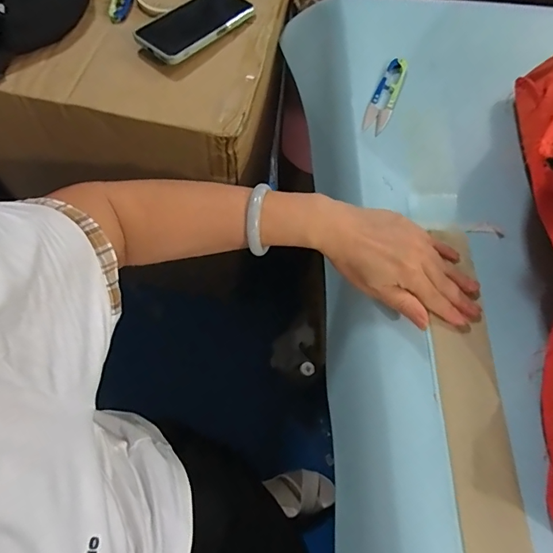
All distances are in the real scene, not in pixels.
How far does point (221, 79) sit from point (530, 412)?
0.503 metres

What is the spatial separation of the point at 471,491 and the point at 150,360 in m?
0.748

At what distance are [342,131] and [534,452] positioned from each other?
37.6 centimetres

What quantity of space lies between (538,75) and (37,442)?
1.943 ft

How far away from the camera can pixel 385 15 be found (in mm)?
522

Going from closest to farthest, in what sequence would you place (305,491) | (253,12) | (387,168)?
(387,168)
(253,12)
(305,491)

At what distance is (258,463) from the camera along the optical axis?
0.975m

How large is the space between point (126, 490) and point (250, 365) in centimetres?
59.7

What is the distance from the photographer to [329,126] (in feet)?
1.661

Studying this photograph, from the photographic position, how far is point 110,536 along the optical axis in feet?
0.829

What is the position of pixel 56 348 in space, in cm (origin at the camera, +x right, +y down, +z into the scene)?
(-12.9, 4.2, 24.3)

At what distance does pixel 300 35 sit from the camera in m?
0.580

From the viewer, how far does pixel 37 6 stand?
502 millimetres

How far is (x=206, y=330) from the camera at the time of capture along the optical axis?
37.70 inches

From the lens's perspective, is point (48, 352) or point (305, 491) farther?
point (305, 491)

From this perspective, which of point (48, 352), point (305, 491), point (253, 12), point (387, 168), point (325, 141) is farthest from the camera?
point (305, 491)

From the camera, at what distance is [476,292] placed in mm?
401

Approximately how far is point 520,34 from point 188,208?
19.63 inches

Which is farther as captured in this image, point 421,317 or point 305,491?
point 305,491

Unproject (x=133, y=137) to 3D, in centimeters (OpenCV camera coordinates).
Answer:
(-18.0, -17.5, 51.6)

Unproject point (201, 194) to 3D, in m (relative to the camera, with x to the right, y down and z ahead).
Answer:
(-0.066, -0.073, 0.363)

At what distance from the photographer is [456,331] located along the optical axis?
396mm

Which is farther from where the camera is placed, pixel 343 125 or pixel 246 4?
pixel 246 4
